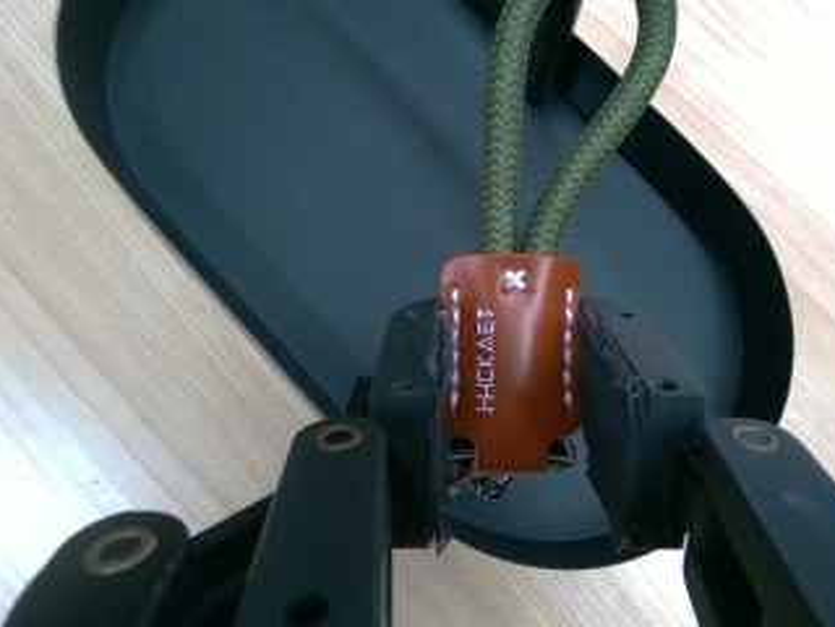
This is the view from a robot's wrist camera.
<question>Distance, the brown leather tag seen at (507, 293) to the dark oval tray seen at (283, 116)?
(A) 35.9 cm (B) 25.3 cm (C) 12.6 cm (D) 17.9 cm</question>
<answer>(D)</answer>
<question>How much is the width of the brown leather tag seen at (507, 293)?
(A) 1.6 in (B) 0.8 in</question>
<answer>(B)</answer>
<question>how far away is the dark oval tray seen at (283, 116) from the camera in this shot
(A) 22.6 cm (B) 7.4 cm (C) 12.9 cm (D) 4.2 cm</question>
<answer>(A)</answer>
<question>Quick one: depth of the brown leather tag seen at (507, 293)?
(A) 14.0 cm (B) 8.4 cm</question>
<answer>(B)</answer>
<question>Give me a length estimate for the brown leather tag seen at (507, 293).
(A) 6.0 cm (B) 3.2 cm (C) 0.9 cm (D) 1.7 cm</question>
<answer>(B)</answer>
